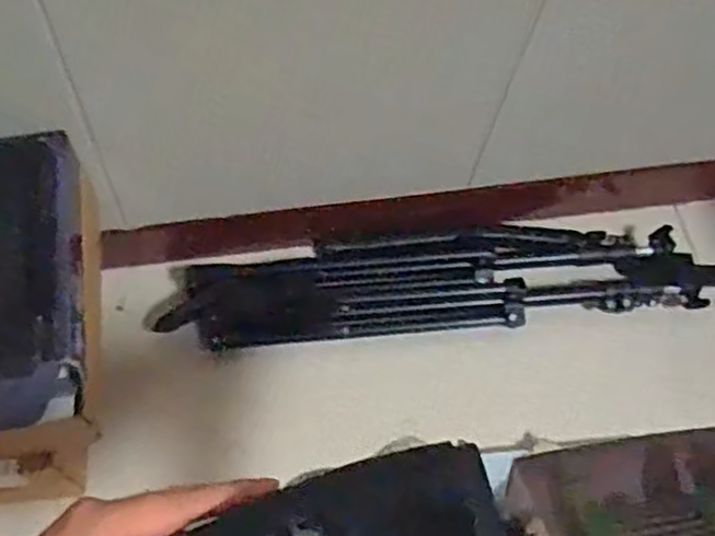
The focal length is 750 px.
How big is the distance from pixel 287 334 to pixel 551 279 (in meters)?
0.320

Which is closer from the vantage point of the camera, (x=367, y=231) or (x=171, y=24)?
(x=171, y=24)

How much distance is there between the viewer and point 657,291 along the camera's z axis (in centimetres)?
93.5

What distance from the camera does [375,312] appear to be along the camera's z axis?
91.7cm

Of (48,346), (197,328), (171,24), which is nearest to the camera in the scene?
(48,346)

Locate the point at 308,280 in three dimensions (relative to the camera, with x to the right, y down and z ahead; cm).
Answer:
(-6.1, 1.5, 91.0)

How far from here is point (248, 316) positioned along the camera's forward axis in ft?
2.930

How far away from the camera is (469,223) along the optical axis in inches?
36.56

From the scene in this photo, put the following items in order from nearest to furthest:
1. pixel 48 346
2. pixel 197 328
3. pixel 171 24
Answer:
pixel 48 346, pixel 171 24, pixel 197 328

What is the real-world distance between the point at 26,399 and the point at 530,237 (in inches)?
23.77

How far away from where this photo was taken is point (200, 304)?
2.852 ft

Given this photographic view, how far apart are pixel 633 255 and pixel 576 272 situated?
6.8 centimetres

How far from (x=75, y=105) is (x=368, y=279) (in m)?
0.416

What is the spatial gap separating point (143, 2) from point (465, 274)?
1.585 feet

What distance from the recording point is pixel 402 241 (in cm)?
93.6

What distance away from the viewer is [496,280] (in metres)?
0.907

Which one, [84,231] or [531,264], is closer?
[84,231]

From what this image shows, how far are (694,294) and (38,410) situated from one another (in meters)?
0.753

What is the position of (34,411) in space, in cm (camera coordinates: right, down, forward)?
(-25.1, 11.2, 55.8)

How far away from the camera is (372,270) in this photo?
0.928 m

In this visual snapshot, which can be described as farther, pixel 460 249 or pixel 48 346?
pixel 460 249

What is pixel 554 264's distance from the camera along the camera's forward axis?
92.2 centimetres

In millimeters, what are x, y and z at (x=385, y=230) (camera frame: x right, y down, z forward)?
(34, -47, 939)
